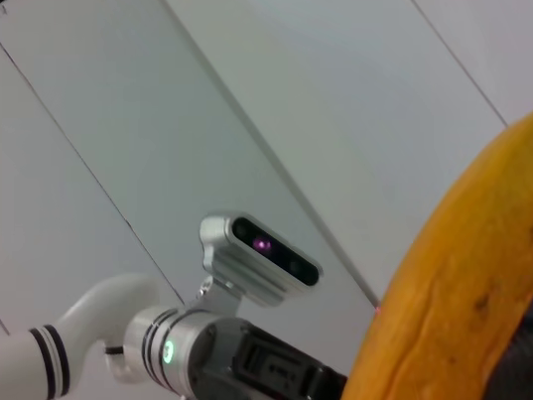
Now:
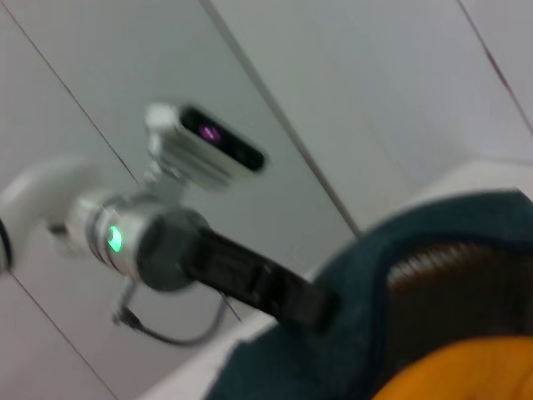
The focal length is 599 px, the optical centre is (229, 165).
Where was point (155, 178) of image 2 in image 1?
[209, 292]
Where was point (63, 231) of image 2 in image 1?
[120, 353]
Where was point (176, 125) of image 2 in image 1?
[228, 236]
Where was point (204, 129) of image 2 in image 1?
[258, 242]
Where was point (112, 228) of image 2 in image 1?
[168, 344]
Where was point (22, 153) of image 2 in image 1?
[84, 291]
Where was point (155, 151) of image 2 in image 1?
[209, 264]
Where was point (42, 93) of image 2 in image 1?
[106, 232]
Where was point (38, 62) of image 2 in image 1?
[104, 202]
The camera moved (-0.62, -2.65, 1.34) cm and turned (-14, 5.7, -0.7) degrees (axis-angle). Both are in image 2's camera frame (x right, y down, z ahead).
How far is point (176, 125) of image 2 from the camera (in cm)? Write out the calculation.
Match in image 1: (228, 236)
Lens distortion: small
With the camera's turn undone = (228, 236) rotated by (14, -5.7, 0.7) degrees = (168, 88)
Shift in y = 88 − 125 = -37 px
Pixels from centre = 88 − 165 = -77 px
Depth = (focal length × move down − pixels from centre × move ahead) / shift = (599 × (-2.65) − (-77) × 1.34) / (-37) = (-1587.35 − (-103.18)) / (-37) = -1484.17 / (-37) = 40.1 cm
